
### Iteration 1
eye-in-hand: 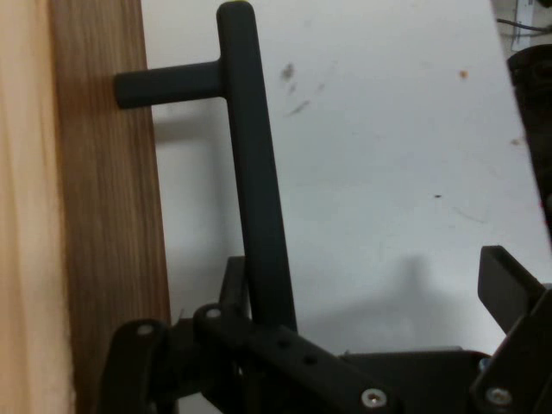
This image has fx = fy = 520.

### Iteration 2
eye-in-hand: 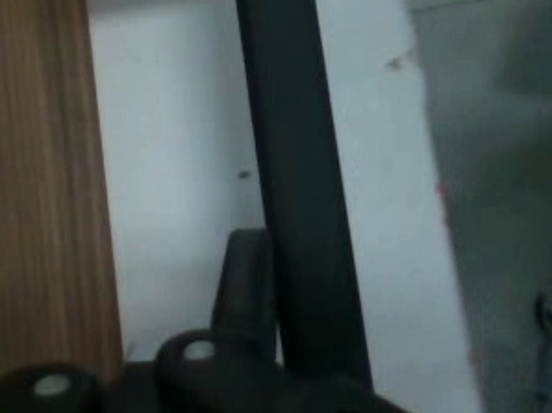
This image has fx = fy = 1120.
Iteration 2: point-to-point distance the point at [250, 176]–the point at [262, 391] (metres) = 0.146
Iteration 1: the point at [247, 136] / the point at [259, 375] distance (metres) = 0.081
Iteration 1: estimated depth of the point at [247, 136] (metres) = 0.168
